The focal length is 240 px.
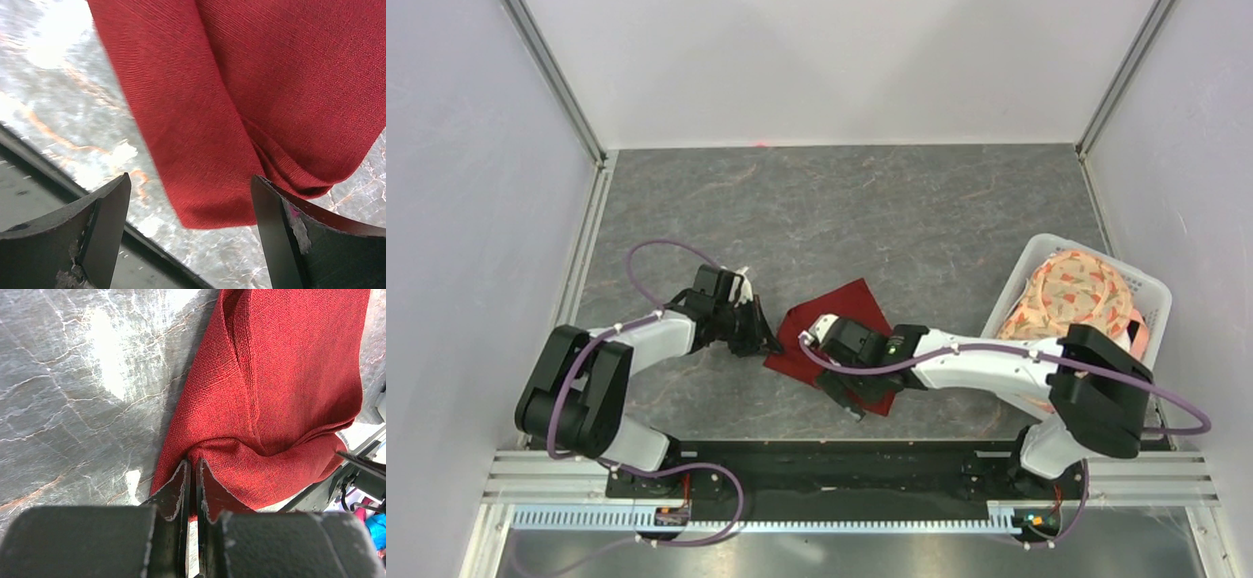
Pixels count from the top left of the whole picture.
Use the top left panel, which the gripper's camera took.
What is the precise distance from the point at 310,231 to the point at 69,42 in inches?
5.95

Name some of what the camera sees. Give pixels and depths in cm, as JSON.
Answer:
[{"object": "napkin", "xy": [243, 90], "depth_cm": 15.2}]

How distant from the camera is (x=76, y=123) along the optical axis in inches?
6.28

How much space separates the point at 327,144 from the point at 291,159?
0.111ft

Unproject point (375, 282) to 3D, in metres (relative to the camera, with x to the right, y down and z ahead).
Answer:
(0.040, 0.031, 0.053)

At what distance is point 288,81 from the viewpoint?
0.151 meters

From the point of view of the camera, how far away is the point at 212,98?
140 mm

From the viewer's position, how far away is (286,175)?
0.162m

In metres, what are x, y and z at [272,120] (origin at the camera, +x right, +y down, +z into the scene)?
(0.053, -0.016, 0.162)

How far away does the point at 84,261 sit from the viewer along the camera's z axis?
0.086m

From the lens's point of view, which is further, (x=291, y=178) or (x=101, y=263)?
(x=291, y=178)

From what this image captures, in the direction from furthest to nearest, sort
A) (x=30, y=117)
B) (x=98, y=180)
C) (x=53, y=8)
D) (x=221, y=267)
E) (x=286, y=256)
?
1. (x=221, y=267)
2. (x=98, y=180)
3. (x=30, y=117)
4. (x=53, y=8)
5. (x=286, y=256)

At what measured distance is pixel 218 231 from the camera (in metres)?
0.208

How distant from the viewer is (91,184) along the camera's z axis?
18.1 centimetres

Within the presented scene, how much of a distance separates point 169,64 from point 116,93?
1.72 inches

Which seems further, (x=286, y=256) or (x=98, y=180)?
(x=98, y=180)

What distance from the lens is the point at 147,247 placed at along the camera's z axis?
0.702 ft

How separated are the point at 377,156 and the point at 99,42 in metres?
0.208
